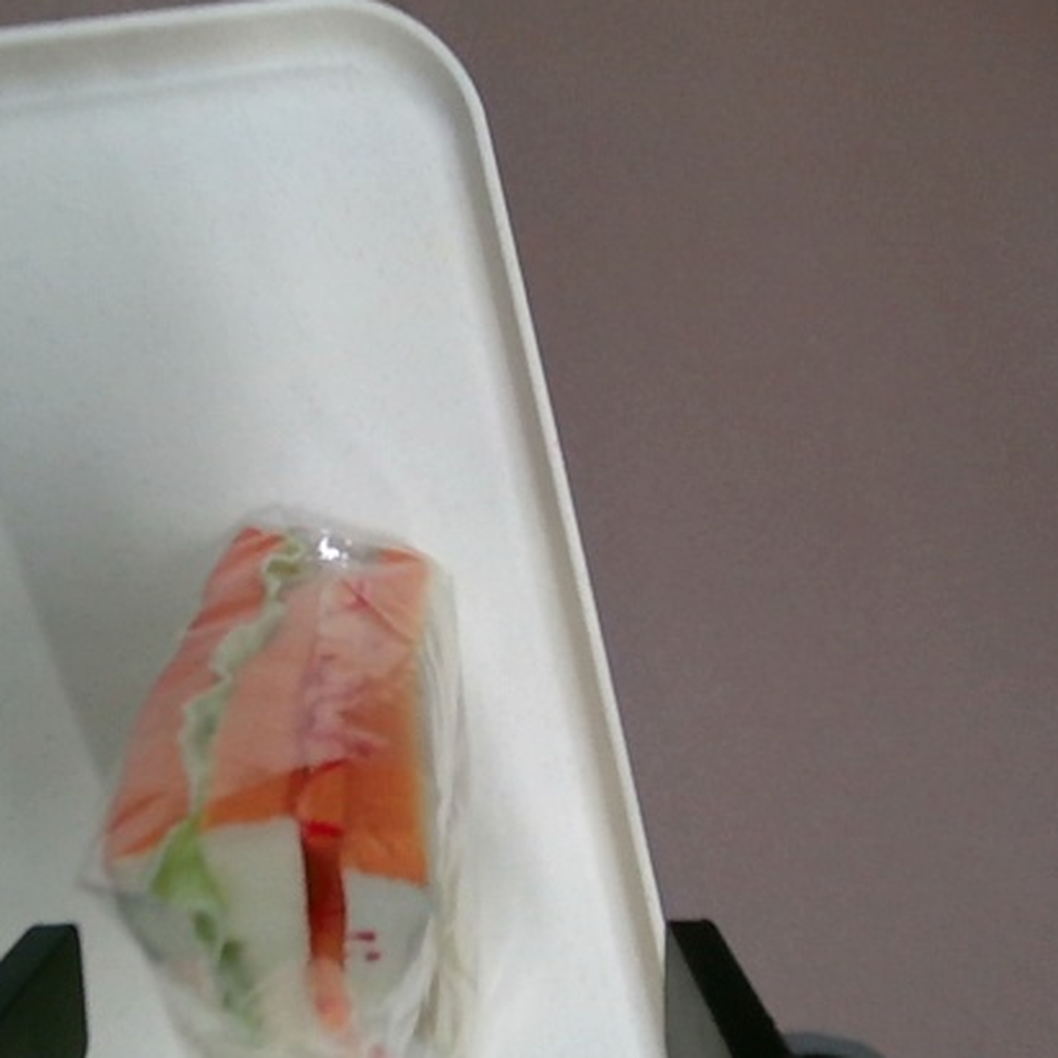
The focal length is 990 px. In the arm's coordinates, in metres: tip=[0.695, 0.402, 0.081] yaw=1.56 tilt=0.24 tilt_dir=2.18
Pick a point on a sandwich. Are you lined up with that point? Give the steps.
Sandwich: at (294, 861)
Spot straight below the gripper: (383, 931)
Gap right in the picture ≈ -0.014 m
Gap up in the picture ≈ 0.019 m
Picture right, in the arm's axes = (cos(yaw), sin(yaw)) = (cos(1.56), sin(1.56)) = (0.011, 1.000)
Picture up, in the arm's axes = (-sin(yaw), cos(yaw)) = (-1.000, 0.011)
Move = gap right × picture right + gap up × picture up = -0.014 × (0.011, 1.000) + 0.019 × (-1.000, 0.011) = (-0.019, -0.014) m
Target = tip + move = (0.695, 0.402) + (-0.019, -0.014) = (0.676, 0.388) m
Distance to move = √((-0.019)² + (-0.014)²) = 0.024 m
Lined up (within 0.02 m)? 0.024 ≥ 0.02, so no
